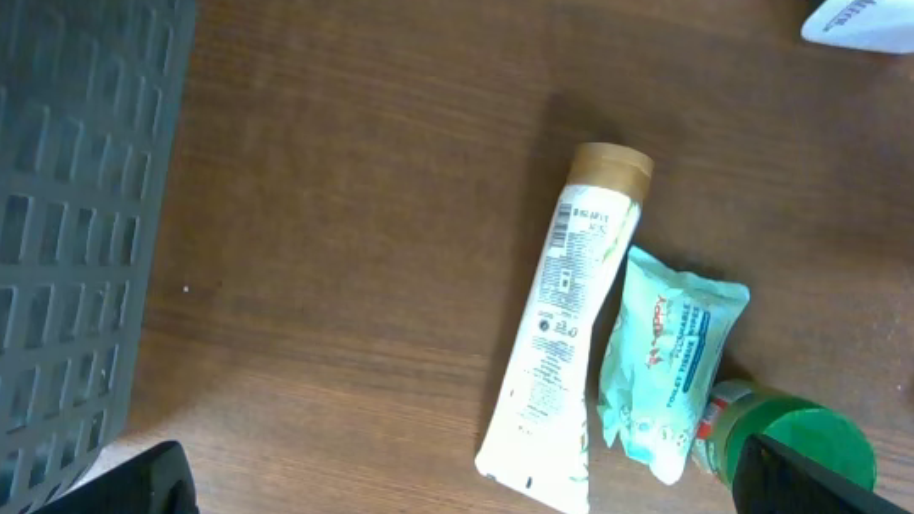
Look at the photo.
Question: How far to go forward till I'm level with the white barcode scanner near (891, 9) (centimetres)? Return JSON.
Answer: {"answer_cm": 28.6}

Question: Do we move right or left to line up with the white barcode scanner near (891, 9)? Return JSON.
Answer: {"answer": "right"}

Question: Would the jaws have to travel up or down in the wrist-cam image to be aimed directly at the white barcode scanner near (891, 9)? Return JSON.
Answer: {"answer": "up"}

